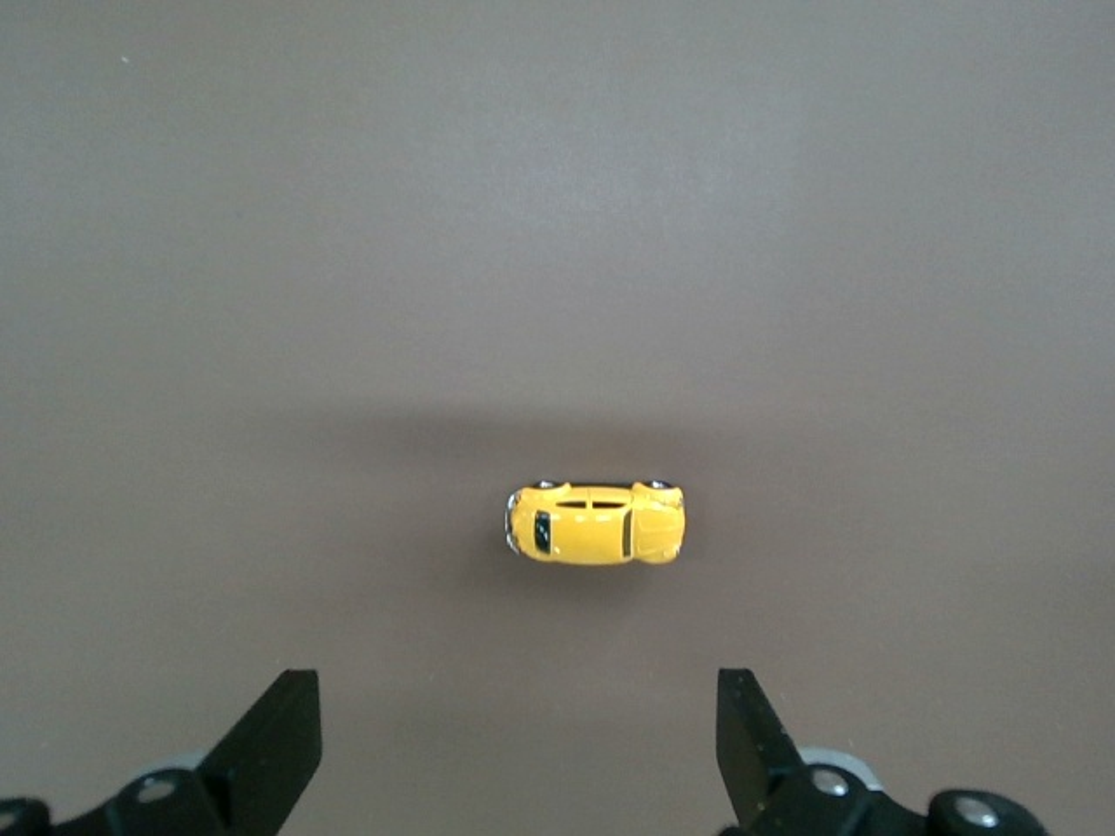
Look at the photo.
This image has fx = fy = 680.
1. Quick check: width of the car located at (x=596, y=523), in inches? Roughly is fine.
About 2 in across.
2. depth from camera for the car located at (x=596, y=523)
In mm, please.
Approximately 395 mm.
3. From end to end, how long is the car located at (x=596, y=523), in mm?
close to 109 mm
